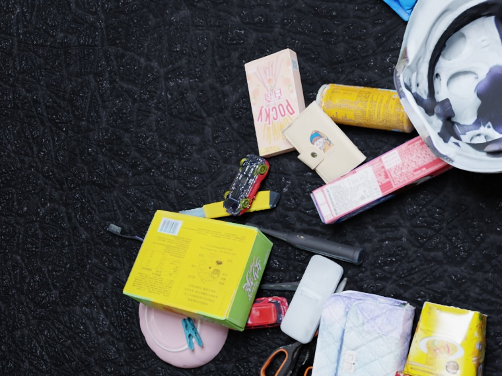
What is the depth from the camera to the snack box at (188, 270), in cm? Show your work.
Edge pixels: (139, 250), (260, 283)
Physical size parallel to the image plane: about 20.6 cm
Size in the image = sqrt((260 - 139)^2 + (283 - 250)^2) = 125 px
Focal length: about 610 px
Depth = focal length * physical size / size in the image = 610 * 20.6 / 125 = 100.5 cm
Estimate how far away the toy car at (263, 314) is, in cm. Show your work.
Edge pixels: (245, 328), (286, 298)
Physical size parallel to the image plane: about 8.3 cm
Size in the image = sqrt((286 - 245)^2 + (328 - 298)^2) = 51 px
Depth = focal length * physical size / size in the image = 610 * 8.3 / 51 = 99.3 cm
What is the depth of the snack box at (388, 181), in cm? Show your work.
Edge pixels: (316, 209), (433, 154)
Physical size parallel to the image plane: about 18.9 cm
Size in the image = sqrt((433 - 316)^2 + (209 - 154)^2) = 129 px
Depth = focal length * physical size / size in the image = 610 * 18.9 / 129 = 89.4 cm
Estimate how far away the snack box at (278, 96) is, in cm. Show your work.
Edge pixels: (271, 54), (287, 152)
Physical size parallel to the image plane: about 16.0 cm
Size in the image = sqrt((287 - 271)^2 + (152 - 54)^2) = 99 px
Depth = focal length * physical size / size in the image = 610 * 16.0 / 99 = 98.6 cm
